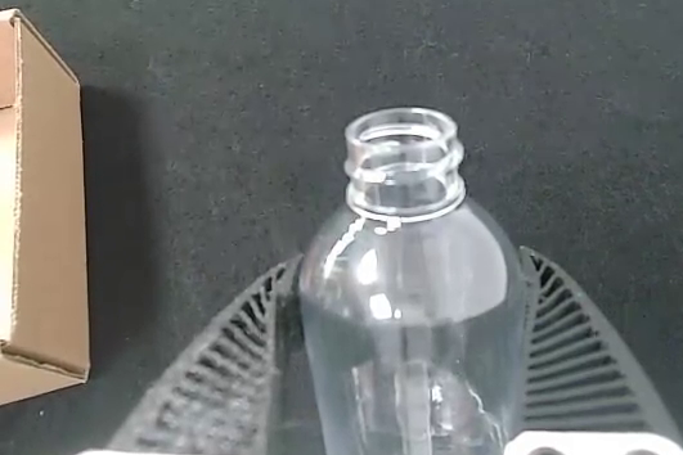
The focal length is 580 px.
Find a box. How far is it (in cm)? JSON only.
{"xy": [39, 217], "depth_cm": 22.0}
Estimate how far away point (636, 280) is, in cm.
22.9
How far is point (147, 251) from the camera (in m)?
0.255
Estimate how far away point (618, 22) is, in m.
0.286
